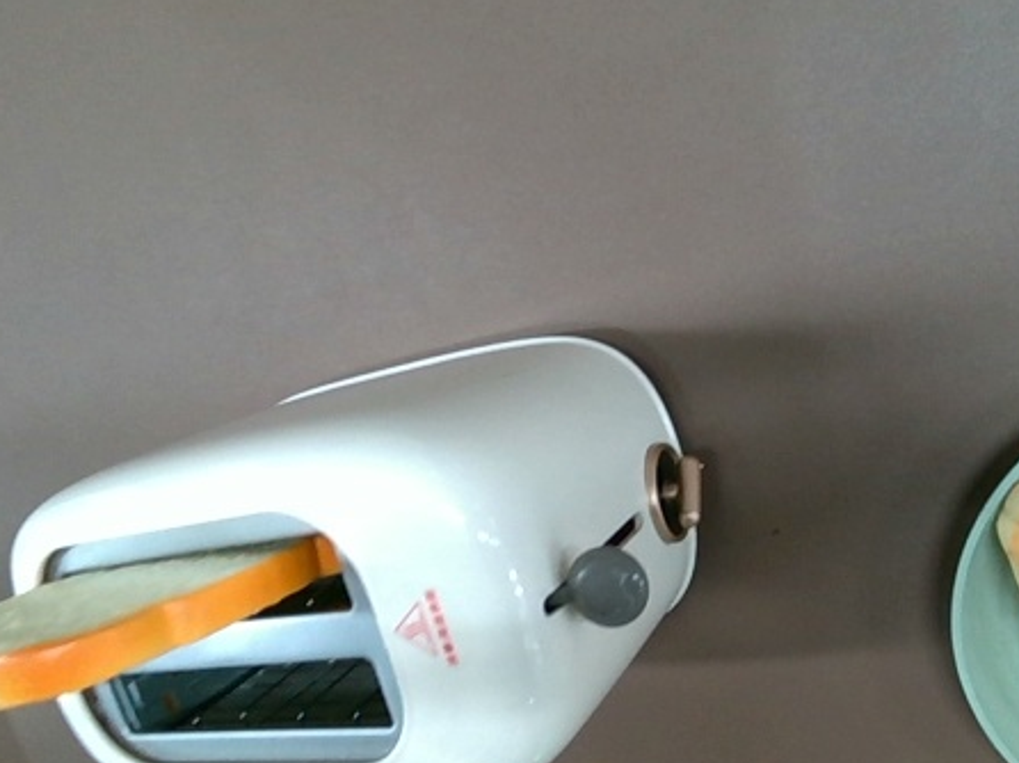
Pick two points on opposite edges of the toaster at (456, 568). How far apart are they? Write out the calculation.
True span ≈ 25.8 cm
Opposite edges: (60, 706), (697, 486)
Apparent span = √((697 − 60)² + (706 − 486)²) = 674 px
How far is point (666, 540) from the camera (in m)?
0.334
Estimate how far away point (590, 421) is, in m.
0.309
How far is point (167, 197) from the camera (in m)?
0.441
